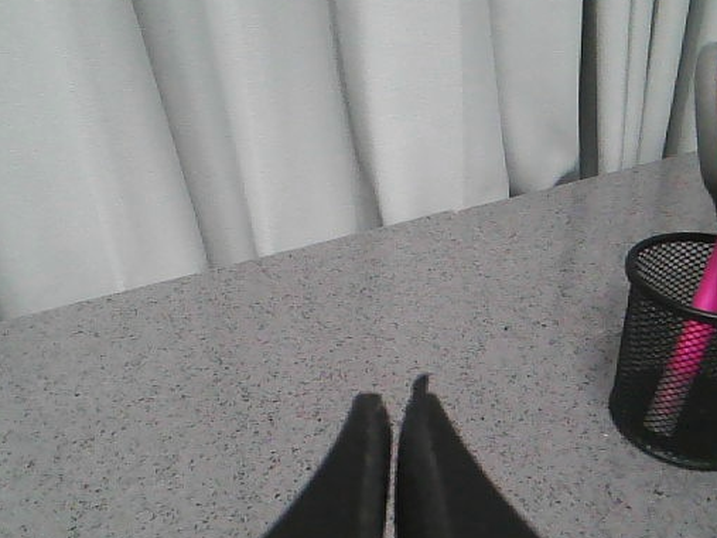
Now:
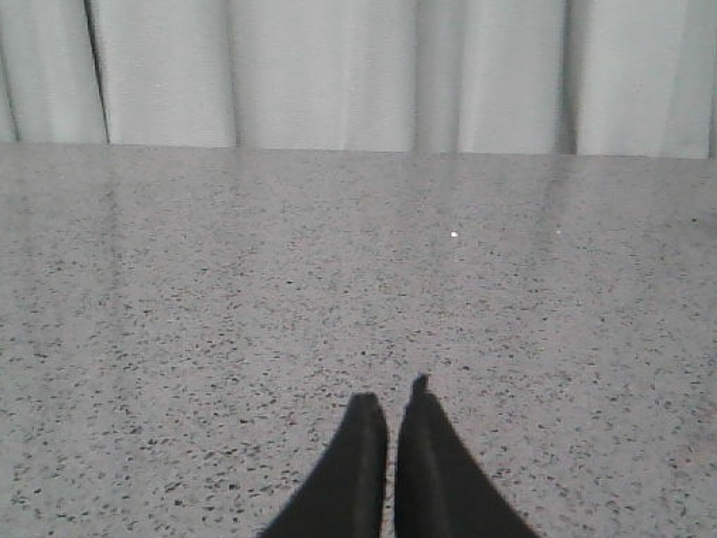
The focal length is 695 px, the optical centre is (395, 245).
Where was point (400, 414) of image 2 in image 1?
on the gripper
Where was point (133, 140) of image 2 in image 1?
out of view
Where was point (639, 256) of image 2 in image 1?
[462, 418]
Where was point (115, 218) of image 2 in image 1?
out of view
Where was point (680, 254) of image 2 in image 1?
[500, 399]
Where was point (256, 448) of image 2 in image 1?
out of view
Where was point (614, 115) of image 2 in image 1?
[412, 179]
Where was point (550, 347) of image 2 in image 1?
out of view
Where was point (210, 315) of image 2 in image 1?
out of view
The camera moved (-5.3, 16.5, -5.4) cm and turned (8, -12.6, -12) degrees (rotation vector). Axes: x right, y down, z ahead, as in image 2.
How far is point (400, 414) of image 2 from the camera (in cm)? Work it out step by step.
In image 1: it moves with the camera, so can't triangulate
Estimated depth ≈ 10.2 cm
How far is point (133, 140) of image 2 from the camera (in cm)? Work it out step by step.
In image 1: out of view, so can't triangulate
Estimated depth ≈ 60.2 cm
